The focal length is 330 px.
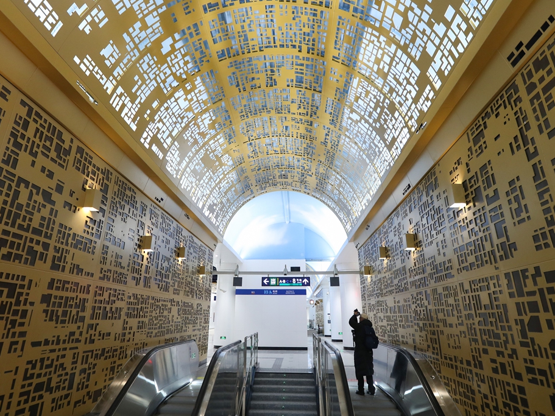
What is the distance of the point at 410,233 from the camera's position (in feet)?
25.2

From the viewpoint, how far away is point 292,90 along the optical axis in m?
9.69

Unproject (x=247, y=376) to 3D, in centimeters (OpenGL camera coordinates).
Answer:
(-74, -421, -820)

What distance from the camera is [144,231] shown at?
8337 mm

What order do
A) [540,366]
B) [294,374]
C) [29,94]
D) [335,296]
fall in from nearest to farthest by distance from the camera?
[540,366], [29,94], [294,374], [335,296]

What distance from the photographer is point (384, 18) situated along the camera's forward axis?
19.8 feet

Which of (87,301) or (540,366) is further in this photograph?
(87,301)

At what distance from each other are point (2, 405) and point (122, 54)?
560 cm

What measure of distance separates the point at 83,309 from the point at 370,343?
5.48m

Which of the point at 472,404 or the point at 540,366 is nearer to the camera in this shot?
the point at 540,366

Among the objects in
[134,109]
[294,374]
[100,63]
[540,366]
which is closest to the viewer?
[540,366]

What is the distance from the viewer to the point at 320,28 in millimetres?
7312

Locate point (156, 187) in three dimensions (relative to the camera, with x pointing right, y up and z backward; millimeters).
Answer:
(-3248, 540, -8839)

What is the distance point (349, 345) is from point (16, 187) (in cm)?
1833

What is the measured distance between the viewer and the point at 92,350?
589cm

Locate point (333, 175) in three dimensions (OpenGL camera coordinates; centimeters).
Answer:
(235, 135, -1368)

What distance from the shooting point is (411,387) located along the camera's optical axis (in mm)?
5516

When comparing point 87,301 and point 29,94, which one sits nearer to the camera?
point 29,94

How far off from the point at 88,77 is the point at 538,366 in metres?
7.41

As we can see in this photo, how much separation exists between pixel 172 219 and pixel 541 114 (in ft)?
30.9

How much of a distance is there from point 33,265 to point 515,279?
6373 mm

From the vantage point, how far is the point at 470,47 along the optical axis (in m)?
4.33

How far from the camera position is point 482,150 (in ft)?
15.4
